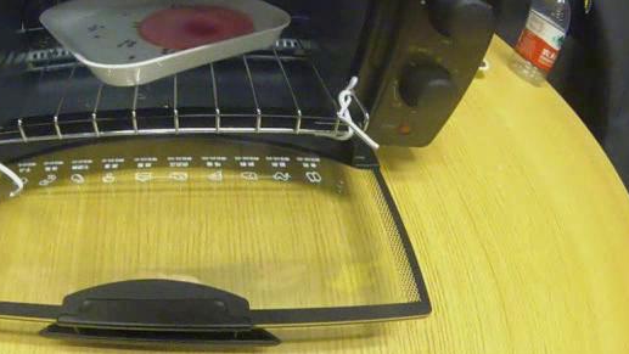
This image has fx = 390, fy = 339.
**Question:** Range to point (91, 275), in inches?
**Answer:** 7.1 in.

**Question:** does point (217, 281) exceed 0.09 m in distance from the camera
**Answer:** yep

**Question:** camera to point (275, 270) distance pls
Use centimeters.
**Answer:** It's 21.0 cm away.

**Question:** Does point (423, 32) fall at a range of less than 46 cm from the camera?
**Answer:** yep

